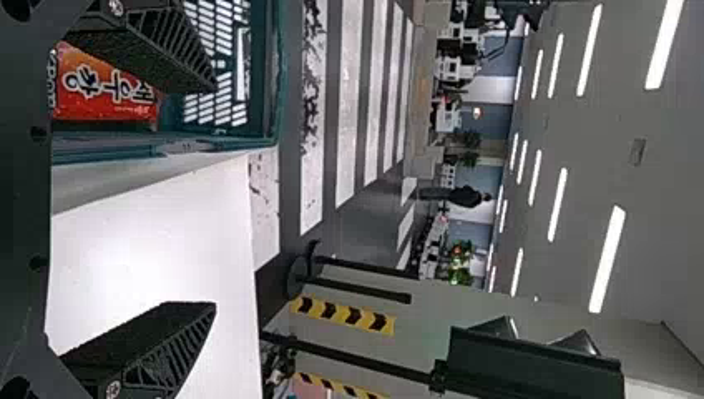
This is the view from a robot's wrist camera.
Operator: Tell me the distance between the camera and the orange-red bag at (103, 88).
Robot: 0.35 m
Operator: Tell me the distance from the viewpoint to the spot at pixel (590, 72).
Robot: 5.22 m
Operator: Tell me the depth offset from the spot at pixel (324, 128) to the spot at pixel (618, 32).
Robot: 1.44 m
Operator: At what distance from the camera does the spot at pixel (570, 230) appear?
Robot: 5.19 m
Operator: depth from camera for the spot at pixel (565, 266)
Robot: 5.17 m
Operator: What's the depth to the spot at pixel (603, 47)?
Robot: 4.84 m
Operator: i need the depth for the spot at pixel (389, 49)
Robot: 4.59 m
Operator: If I drew a straight line from the spot at pixel (324, 128) to the orange-red bag at (103, 88), how long would it be?
Robot: 2.63 m
